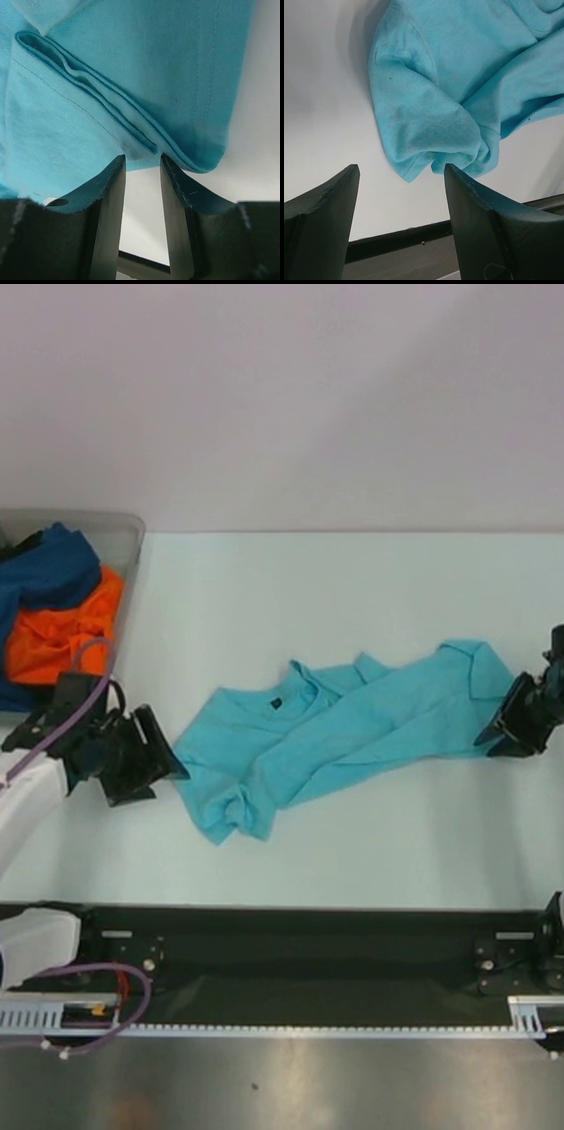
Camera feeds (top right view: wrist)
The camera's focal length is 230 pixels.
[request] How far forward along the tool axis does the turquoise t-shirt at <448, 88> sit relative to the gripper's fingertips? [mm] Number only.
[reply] 94
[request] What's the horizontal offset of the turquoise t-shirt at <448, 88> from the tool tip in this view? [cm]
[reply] 4.5 to the right
